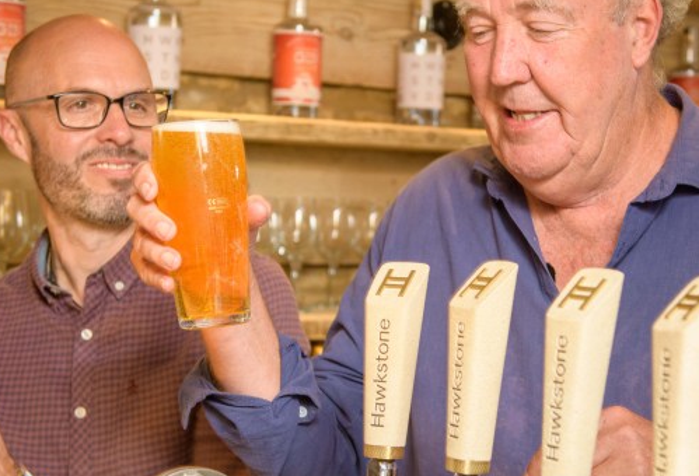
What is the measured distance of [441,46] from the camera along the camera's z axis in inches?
120

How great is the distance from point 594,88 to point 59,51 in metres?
1.01

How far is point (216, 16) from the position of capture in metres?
2.92

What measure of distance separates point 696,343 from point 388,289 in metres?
0.27

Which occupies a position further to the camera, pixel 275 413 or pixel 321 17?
pixel 321 17

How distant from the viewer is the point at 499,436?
4.79 ft

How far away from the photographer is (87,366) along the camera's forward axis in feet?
6.43

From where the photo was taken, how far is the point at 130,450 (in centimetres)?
191

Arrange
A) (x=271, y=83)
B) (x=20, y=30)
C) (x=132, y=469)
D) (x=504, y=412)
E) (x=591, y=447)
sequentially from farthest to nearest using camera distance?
1. (x=271, y=83)
2. (x=20, y=30)
3. (x=132, y=469)
4. (x=504, y=412)
5. (x=591, y=447)

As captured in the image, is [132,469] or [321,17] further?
[321,17]

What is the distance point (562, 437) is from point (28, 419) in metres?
1.36

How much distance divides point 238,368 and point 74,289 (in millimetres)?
894

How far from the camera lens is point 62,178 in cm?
211

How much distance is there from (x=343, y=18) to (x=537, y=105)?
1.69m

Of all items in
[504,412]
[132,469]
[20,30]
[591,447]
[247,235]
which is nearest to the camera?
[591,447]

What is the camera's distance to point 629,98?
60.3 inches

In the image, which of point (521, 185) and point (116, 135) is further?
point (116, 135)

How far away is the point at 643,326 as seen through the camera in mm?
1431

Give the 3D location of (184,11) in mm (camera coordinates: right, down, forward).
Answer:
(-350, -483, 2876)

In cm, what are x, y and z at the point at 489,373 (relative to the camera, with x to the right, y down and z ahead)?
(9, 8, 82)

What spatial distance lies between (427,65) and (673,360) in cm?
236

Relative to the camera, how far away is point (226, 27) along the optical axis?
2.93 m

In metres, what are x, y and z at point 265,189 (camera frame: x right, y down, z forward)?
(-0.19, -0.11, 3.03)
